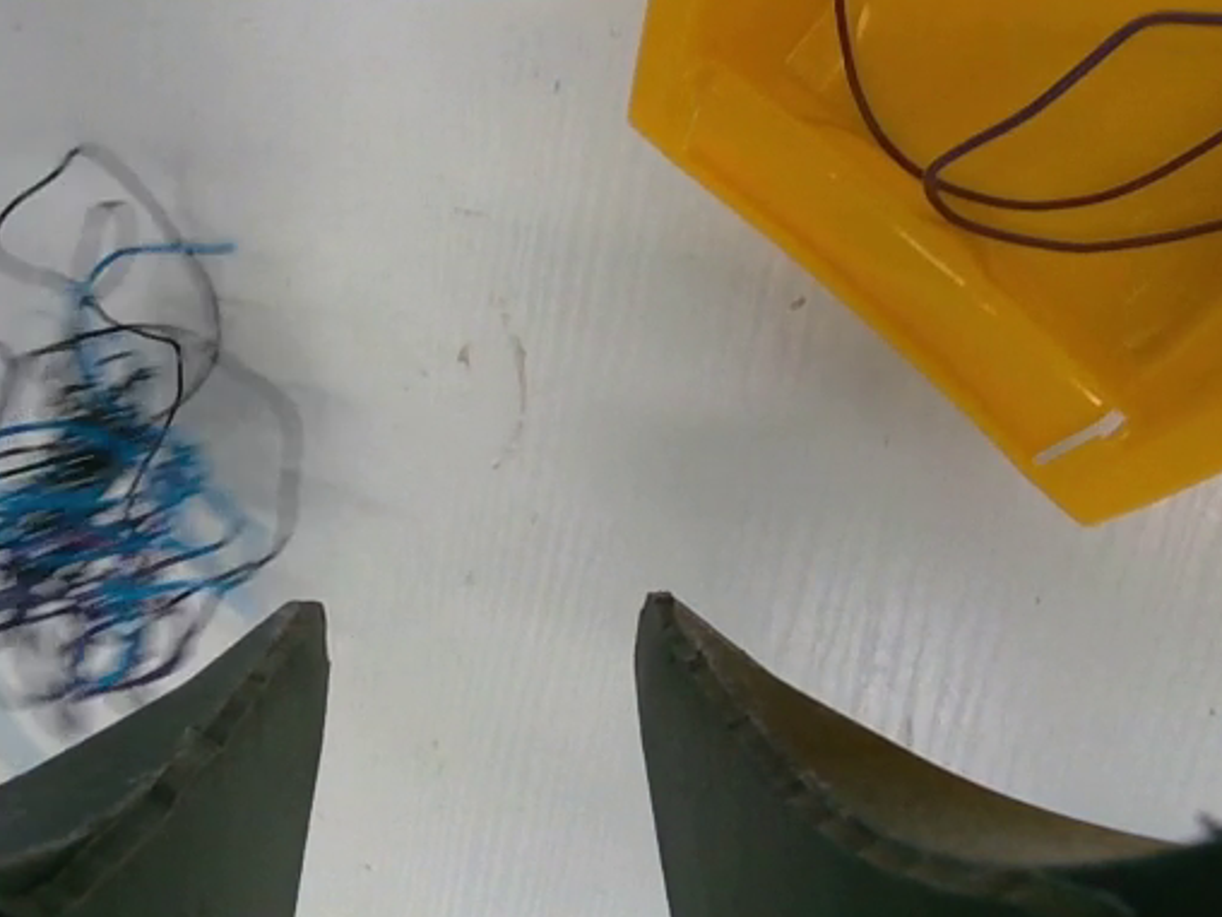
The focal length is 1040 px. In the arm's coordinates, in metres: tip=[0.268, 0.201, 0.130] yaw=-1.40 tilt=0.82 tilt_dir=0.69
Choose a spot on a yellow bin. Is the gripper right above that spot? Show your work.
Yellow bin: pixel (1151, 340)
Spot straight below the gripper: (699, 468)
Error right in the picture: about 0.090 m
Error up in the picture: about 0.034 m
Picture right, in the arm's axes = (cos(yaw), sin(yaw)) = (cos(-1.40), sin(-1.40)) = (0.170, -0.985)
Picture up, in the arm's axes = (-sin(yaw), cos(yaw)) = (0.985, 0.170)
Move = error right * picture right + error up * picture up = 0.090 * (0.170, -0.985) + 0.034 * (0.985, 0.170) = (0.049, -0.083) m
New position = tip + move = (0.268, 0.201) + (0.049, -0.083) = (0.317, 0.118) m
Length of the move = sqrt(0.049^2 + (-0.083)^2) = 0.096 m
Lined up (within 0.02 m)? 0.096 >= 0.02, so no
